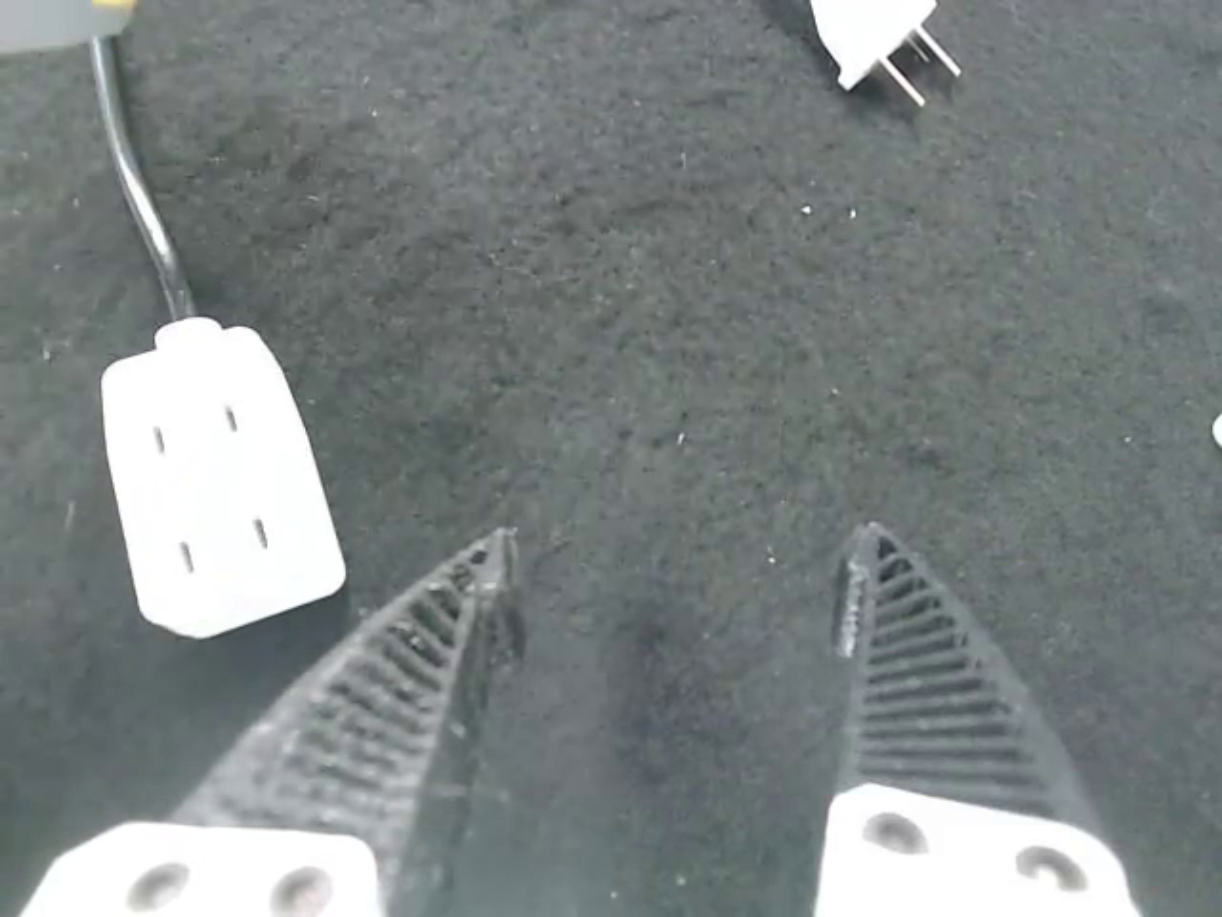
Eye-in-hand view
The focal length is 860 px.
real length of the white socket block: 5.3 cm
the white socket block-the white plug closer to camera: the white socket block
